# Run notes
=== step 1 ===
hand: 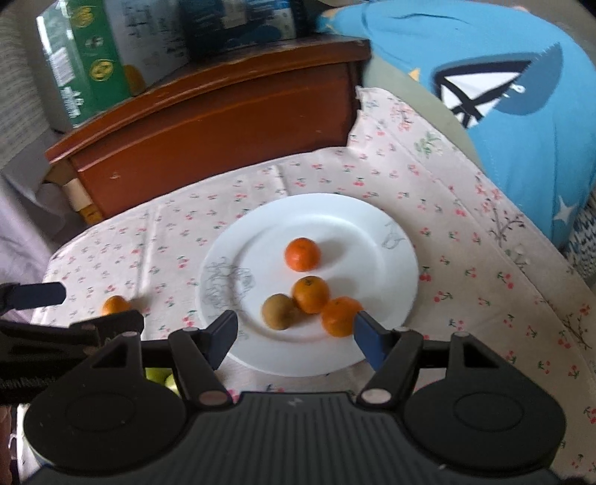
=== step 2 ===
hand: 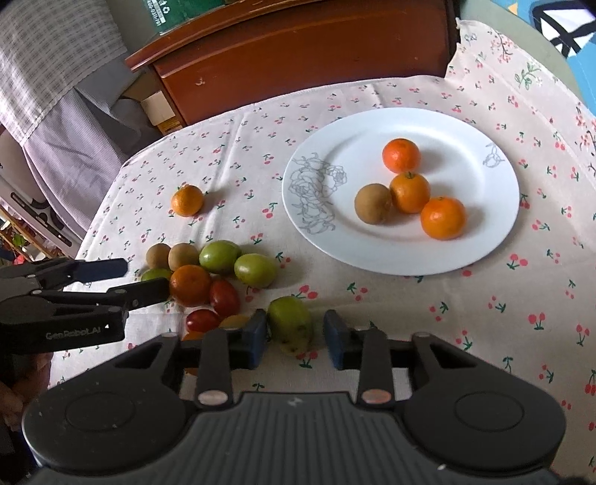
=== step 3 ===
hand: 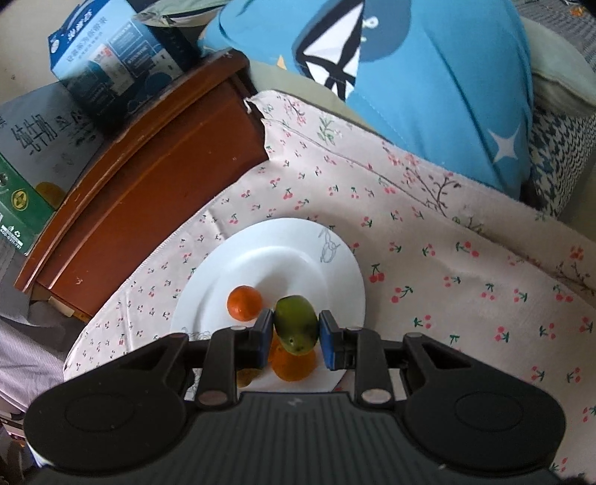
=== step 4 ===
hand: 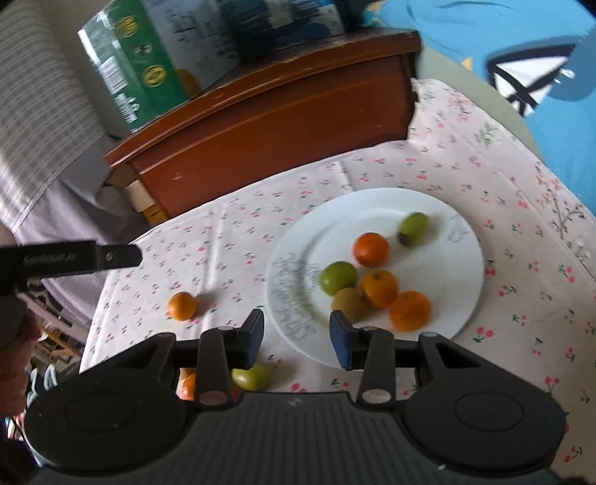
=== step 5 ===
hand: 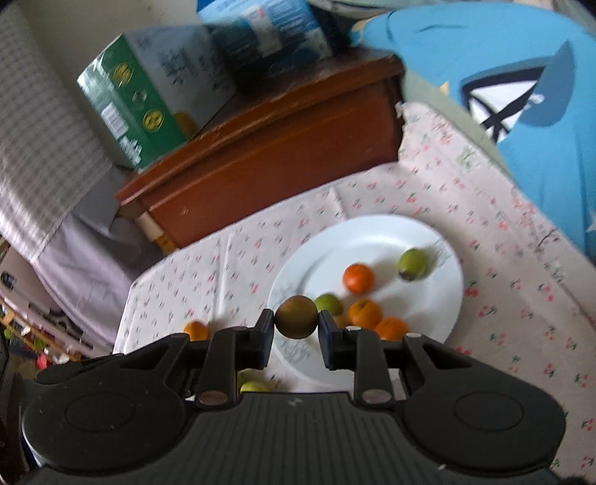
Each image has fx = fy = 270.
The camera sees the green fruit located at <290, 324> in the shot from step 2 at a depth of 15.1 centimeters.
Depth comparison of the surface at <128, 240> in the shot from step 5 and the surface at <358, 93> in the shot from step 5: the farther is the surface at <128, 240> in the shot from step 5.
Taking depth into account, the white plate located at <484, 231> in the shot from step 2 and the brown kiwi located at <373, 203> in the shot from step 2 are 8.3 centimeters apart.
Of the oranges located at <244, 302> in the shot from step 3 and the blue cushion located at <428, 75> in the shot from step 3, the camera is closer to the blue cushion.
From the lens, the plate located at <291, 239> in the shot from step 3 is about 27.0 centimeters away.
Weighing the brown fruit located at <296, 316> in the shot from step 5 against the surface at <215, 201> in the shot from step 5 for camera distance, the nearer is the brown fruit located at <296, 316> in the shot from step 5.
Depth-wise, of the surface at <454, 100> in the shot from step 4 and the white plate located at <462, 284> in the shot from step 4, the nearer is the white plate located at <462, 284> in the shot from step 4.
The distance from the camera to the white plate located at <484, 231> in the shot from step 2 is 15.9 centimeters.
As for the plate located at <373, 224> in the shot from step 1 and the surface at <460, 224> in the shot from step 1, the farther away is the plate located at <373, 224> in the shot from step 1.
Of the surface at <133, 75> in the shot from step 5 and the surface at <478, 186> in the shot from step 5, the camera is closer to the surface at <478, 186> in the shot from step 5.
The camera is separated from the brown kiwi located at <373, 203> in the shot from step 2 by 18.3 centimeters.
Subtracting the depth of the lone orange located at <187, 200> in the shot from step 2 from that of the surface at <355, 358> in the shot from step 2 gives -16.3 centimeters.
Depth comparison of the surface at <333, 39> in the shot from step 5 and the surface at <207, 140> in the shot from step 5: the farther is the surface at <333, 39> in the shot from step 5.
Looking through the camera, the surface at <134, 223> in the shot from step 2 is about 30.3 centimeters away.
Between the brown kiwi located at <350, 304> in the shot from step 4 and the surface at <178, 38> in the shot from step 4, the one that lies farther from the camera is the surface at <178, 38> in the shot from step 4.
